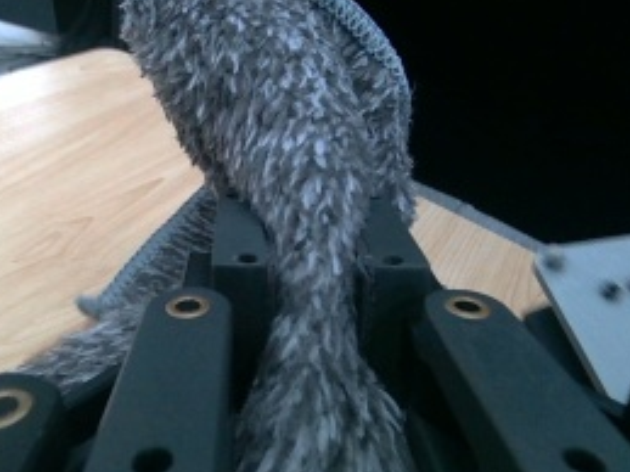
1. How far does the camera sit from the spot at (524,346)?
The spot at (524,346) lies at roughly 2.8 inches from the camera.
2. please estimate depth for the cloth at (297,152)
The photo places the cloth at (297,152) at a depth of 3.8 inches.
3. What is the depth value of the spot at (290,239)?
The spot at (290,239) lies at roughly 3.6 inches from the camera.
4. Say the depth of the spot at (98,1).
The depth of the spot at (98,1) is 62.8 inches.
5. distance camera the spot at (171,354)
The spot at (171,354) is at a depth of 2.6 inches.
